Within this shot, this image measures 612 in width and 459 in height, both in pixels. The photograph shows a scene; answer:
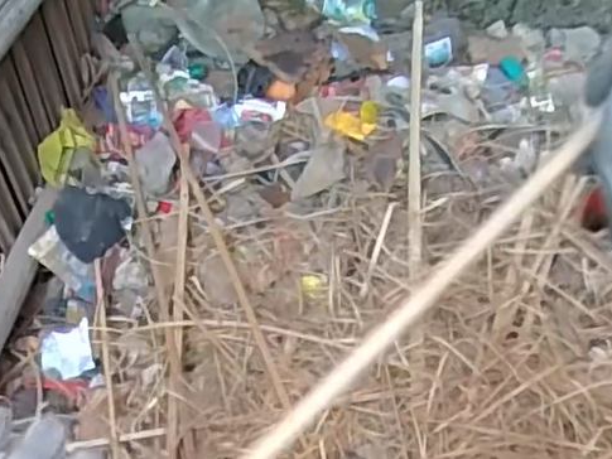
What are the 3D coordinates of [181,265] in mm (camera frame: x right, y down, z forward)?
(-173, 50, 1015)

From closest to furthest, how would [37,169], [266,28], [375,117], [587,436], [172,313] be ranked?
[587,436], [172,313], [37,169], [375,117], [266,28]

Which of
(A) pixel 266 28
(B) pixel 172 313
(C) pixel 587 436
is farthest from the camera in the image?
(A) pixel 266 28

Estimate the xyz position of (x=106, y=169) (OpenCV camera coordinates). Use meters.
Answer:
(-0.308, -0.093, 1.130)

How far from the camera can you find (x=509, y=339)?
37.00 inches

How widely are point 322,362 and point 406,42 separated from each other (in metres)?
0.712

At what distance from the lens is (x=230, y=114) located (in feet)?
4.089

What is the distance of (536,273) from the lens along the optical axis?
3.365 ft

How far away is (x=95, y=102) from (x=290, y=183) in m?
0.386

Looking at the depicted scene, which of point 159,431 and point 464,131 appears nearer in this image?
point 159,431

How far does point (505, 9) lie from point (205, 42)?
0.581 m

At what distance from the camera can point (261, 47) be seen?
1330 millimetres

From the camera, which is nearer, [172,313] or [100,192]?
[172,313]

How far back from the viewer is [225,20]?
1.343 m

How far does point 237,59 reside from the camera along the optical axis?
4.303ft

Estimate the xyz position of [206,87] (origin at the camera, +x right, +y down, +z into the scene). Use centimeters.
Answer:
(-17.1, -24.4, 126.4)

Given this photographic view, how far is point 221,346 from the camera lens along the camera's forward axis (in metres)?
0.926

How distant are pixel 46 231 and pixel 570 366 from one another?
0.716 m

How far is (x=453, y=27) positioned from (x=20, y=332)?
0.935 meters

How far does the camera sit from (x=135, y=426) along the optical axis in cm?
88.4

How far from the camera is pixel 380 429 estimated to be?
0.867 m

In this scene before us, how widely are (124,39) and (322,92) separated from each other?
35.8 centimetres
